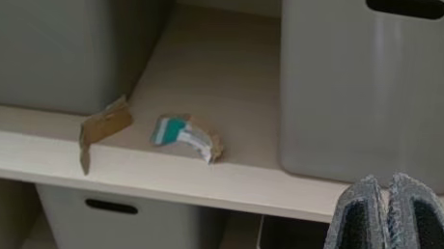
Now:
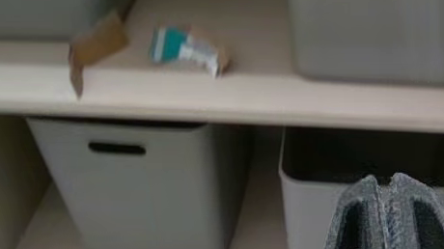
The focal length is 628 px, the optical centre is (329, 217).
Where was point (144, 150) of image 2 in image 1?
[136, 210]
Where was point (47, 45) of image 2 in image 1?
[58, 117]
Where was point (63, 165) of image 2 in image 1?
[59, 216]
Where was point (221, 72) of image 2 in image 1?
[214, 160]
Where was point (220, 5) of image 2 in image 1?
[217, 88]
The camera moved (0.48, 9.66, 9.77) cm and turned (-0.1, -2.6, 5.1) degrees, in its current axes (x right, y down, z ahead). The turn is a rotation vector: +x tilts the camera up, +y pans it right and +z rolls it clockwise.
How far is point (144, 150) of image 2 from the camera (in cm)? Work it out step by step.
In image 1: (136, 210)
Lens distortion: small
Without the rotation = (136, 210) rotated by (0.1, 2.6, -5.1) degrees = (167, 225)
Disparity in y = 225 − 150 = 75 px
Pixels from centre = 225 − 217 = 8 px
Depth = (focal length × move down − pixels from centre × move ahead) / disparity = (628 × 9.66 − 8 × 9.77) / 75 = (6066.48 − 78.16) / 75 = 5988.32 / 75 = 79.8 cm
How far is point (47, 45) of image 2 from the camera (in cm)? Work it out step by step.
In image 1: (58, 117)
Lens distortion: small
Without the rotation = (58, 117) rotated by (0.1, 2.6, -5.1) degrees = (83, 141)
Disparity in y = 141 − 45 = 96 px
Pixels from centre = 141 − 217 = -76 px
Depth = (focal length × move down − pixels from centre × move ahead) / disparity = (628 × 9.66 − (-76) × 9.77) / 96 = (6066.48 − (-742.52)) / 96 = 6809 / 96 = 70.9 cm
